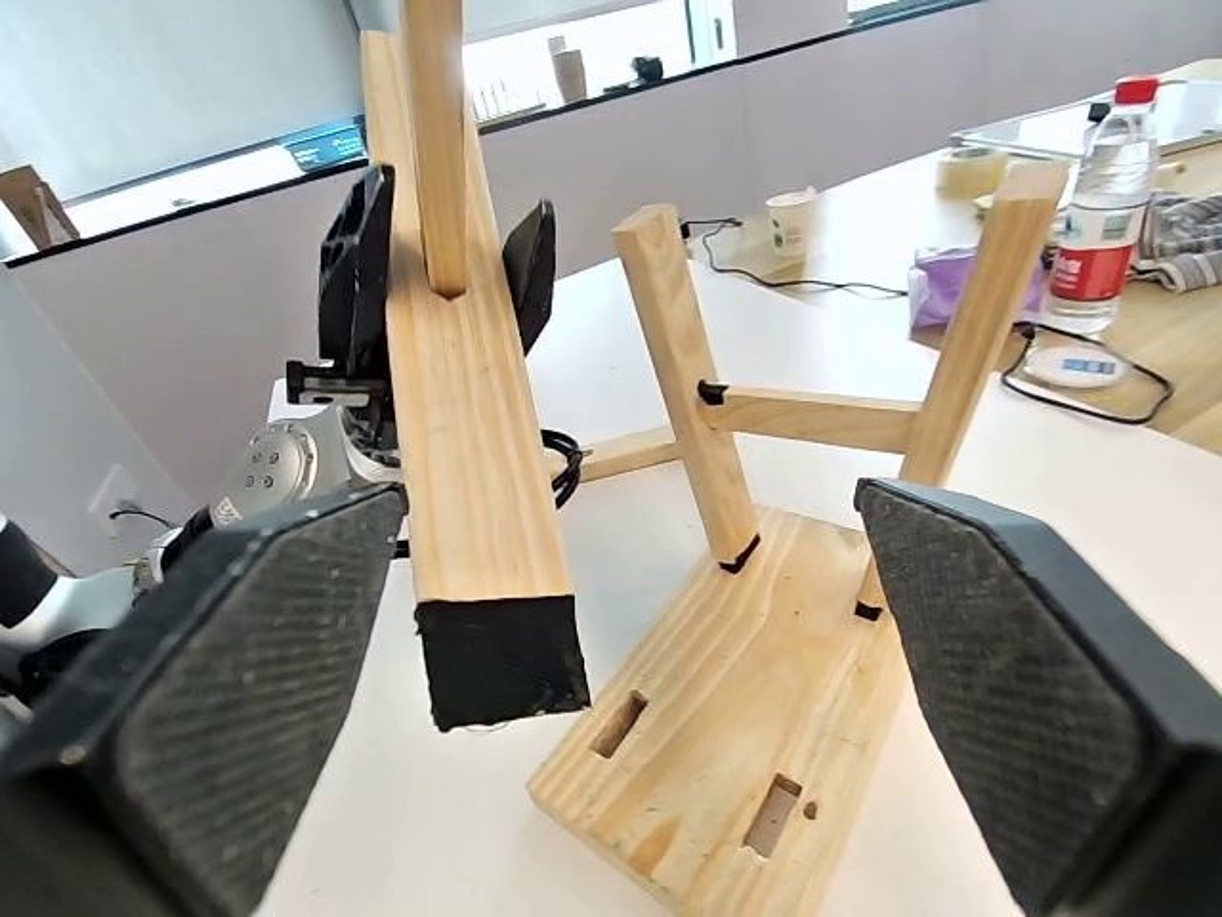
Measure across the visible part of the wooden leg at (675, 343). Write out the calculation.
Actual size ≈ 22.5 cm
Endpoints: (641, 211), (735, 569)
Size in pixels = √((735 - 641)² + (569 - 211)²) = 370 px
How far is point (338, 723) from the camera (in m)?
0.080
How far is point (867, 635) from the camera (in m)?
0.326
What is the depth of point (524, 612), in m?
0.131
